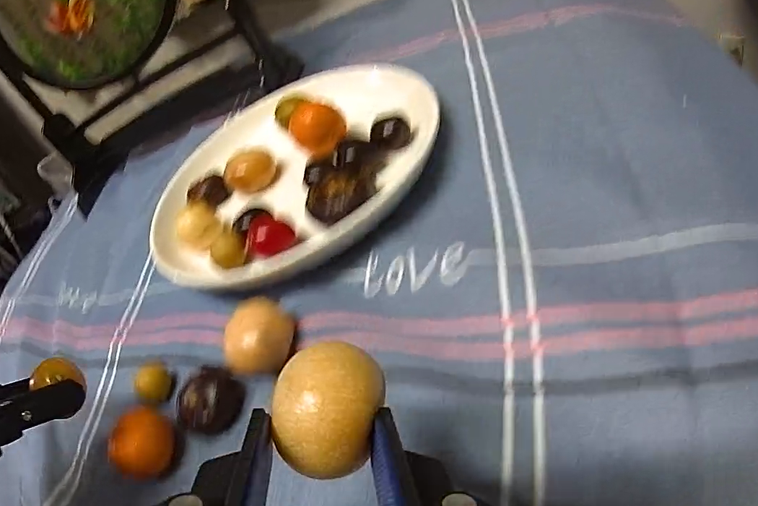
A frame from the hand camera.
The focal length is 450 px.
Operator: How much is the width of the pale fruit seen at 331,390?
Robot: About 2.9 cm.
Operator: what is distance between the orange seen at 143,436 and the dark brown fruit seen at 211,400
Robot: About 4.7 cm.
Operator: Of the two, the white plate and the dark brown fruit seen at 211,400, which is closest to the camera?
Robot: The dark brown fruit.
